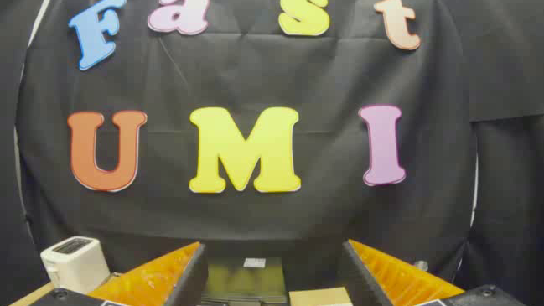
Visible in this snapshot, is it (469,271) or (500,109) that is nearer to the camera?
(500,109)

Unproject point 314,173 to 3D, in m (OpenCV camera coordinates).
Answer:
(0.134, 0.073, 0.838)

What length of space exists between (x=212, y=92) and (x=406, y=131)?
67.0 cm

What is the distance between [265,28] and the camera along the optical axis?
2.810 ft

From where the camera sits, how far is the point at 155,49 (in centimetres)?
82.1

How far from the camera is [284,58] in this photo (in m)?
0.86

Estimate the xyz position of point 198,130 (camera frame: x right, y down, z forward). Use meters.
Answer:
(-0.234, -0.081, 0.834)

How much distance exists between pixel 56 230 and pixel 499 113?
1.74 meters

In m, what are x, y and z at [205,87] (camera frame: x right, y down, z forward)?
(-0.217, -0.243, 0.839)

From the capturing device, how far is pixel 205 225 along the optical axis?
0.81 metres

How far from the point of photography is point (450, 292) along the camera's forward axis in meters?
0.08

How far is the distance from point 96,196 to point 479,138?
1441 mm

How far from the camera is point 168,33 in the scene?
0.83m

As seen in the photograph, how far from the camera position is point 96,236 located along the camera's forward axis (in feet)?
2.51

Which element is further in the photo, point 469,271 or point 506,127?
point 469,271

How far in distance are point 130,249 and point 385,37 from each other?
1270 millimetres

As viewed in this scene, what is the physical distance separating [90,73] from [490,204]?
161.7cm

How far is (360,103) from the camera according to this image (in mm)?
850

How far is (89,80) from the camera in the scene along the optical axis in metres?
0.79

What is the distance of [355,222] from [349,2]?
0.96 meters
